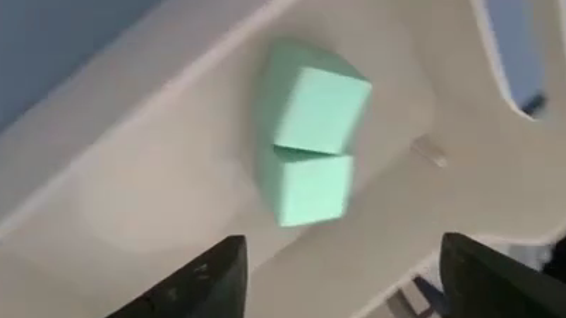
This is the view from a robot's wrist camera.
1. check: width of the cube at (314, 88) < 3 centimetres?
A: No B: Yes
A: No
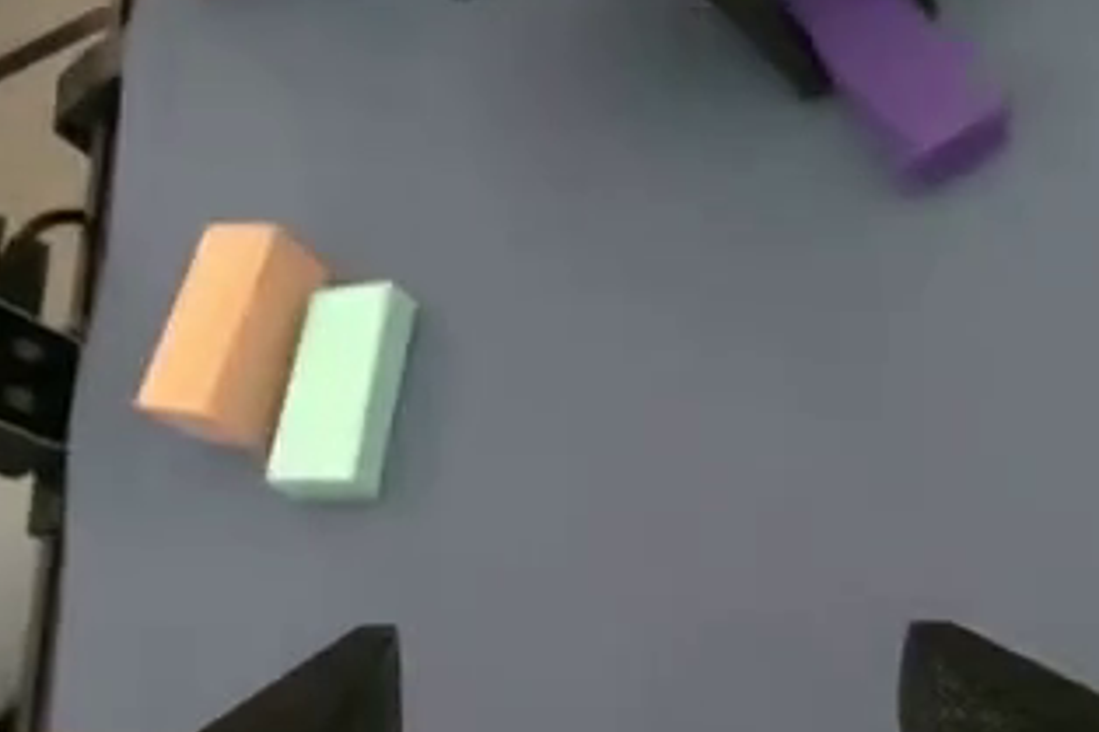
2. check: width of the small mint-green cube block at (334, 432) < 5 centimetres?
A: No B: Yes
B: Yes
